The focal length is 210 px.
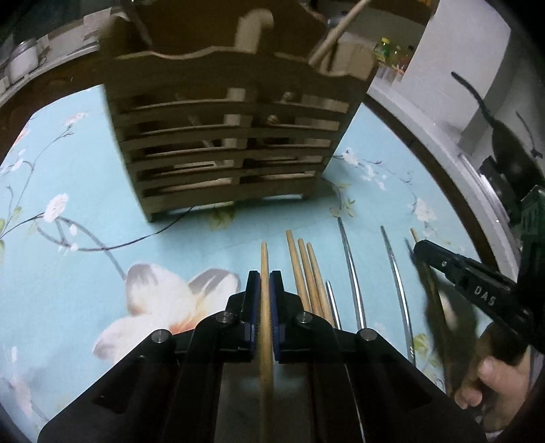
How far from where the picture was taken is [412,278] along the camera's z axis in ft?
0.532

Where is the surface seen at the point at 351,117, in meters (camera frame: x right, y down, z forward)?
(0.059, -0.071, 0.119)

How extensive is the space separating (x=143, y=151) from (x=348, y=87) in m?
0.121

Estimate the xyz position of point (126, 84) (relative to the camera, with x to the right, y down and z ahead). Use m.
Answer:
(-0.057, -0.059, 0.060)

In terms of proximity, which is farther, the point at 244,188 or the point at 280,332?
the point at 244,188

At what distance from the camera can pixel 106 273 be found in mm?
111

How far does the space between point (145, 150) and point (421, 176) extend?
0.394 metres

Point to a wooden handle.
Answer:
[337, 34]

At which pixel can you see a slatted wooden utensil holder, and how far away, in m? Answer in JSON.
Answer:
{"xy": [231, 136], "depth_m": 0.108}

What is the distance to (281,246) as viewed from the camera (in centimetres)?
15.3

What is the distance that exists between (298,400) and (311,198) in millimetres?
163

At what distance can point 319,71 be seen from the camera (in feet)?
0.275

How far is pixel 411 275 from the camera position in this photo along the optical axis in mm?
164

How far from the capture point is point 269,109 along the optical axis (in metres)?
0.099

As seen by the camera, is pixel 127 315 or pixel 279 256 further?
pixel 279 256

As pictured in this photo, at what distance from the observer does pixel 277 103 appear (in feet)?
0.318

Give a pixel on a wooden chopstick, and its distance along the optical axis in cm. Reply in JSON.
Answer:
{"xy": [265, 258], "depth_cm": 13.8}

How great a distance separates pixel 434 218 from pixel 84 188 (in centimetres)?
42.0

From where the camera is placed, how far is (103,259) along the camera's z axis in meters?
0.115

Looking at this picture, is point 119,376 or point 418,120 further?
point 418,120
